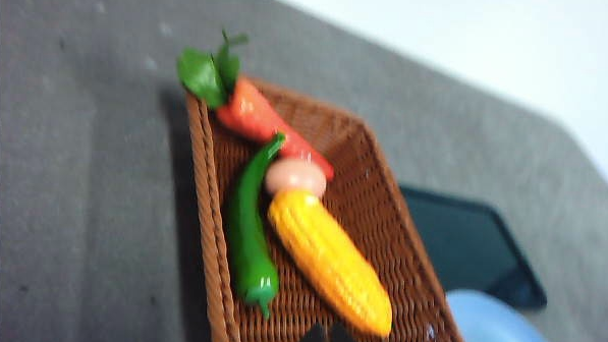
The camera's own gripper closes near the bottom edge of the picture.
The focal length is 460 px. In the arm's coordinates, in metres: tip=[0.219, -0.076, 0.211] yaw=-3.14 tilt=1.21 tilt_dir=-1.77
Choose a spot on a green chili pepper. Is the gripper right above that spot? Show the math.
Green chili pepper: pixel (249, 240)
Spot straight below the gripper: below the image
Gap right in the image ≈ 0.012 m
Gap up in the image ≈ 0.166 m
Image right, in the arm's axes = (cos(yaw), sin(yaw)) = (cos(-3.14), sin(-3.14)) = (-1.000, -0.002)
Image up, in the arm's axes = (-sin(yaw), cos(yaw)) = (0.002, -1.000)
Move = gap right × image right + gap up × image up = 0.012 × (-1.000, -0.002) + 0.166 × (0.002, -1.000) = (-0.012, -0.166) m
New position = tip + move = (0.219, -0.076) + (-0.012, -0.166) = (0.207, -0.242) m
Distance to move = √((-0.012)² + (-0.166)²) = 0.166 m
Lined up (within 0.02 m)? 0.166 ≥ 0.02, so no
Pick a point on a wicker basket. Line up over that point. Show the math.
Wicker basket: pixel (422, 332)
Spot straight below the gripper: below the image
Gap right in the image ≈ 0.166 m
Gap up in the image ≈ 0.140 m
Image right, in the arm's axes = (cos(yaw), sin(yaw)) = (cos(-3.14), sin(-3.14)) = (-1.000, -0.002)
Image up, in the arm's axes = (-sin(yaw), cos(yaw)) = (0.002, -1.000)
Move = gap right × image right + gap up × image up = 0.166 × (-1.000, -0.002) + 0.140 × (0.002, -1.000) = (-0.166, -0.140) m
New position = tip + move = (0.219, -0.076) + (-0.166, -0.140) = (0.053, -0.216) m
Distance to move = √((-0.166)² + (-0.140)²) = 0.217 m
Already lined up (within 0.02 m)? 0.217 ≥ 0.02, so no
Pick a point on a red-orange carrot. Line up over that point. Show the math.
Red-orange carrot: pixel (261, 119)
Spot straight below the gripper: below the image
Gap right in the image ≈ -0.003 m
Gap up in the image ≈ 0.285 m
Image right, in the arm's axes = (cos(yaw), sin(yaw)) = (cos(-3.14), sin(-3.14)) = (-1.000, -0.002)
Image up, in the arm's axes = (-sin(yaw), cos(yaw)) = (0.002, -1.000)
Move = gap right × image right + gap up × image up = -0.003 × (-1.000, -0.002) + 0.285 × (0.002, -1.000) = (0.004, -0.285) m
New position = tip + move = (0.219, -0.076) + (0.004, -0.285) = (0.223, -0.361) m
Distance to move = √(0.004² + (-0.285)²) = 0.285 m
Already lined up (within 0.02 m)? 0.285 ≥ 0.02, so no
